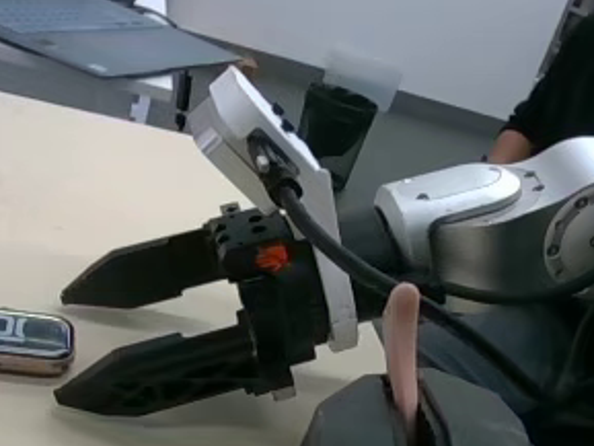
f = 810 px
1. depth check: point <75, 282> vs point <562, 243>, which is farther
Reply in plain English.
I'd go with point <75, 282>.
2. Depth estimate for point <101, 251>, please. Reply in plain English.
It's about 17.2 inches away.
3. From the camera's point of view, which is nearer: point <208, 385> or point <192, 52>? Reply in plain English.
Point <208, 385> is nearer the lens.
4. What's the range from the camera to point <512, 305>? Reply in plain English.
Looks like 13.0 inches.
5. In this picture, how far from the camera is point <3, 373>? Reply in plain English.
That's 12.5 inches.
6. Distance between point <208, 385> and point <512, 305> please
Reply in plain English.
It's about 5.0 inches.
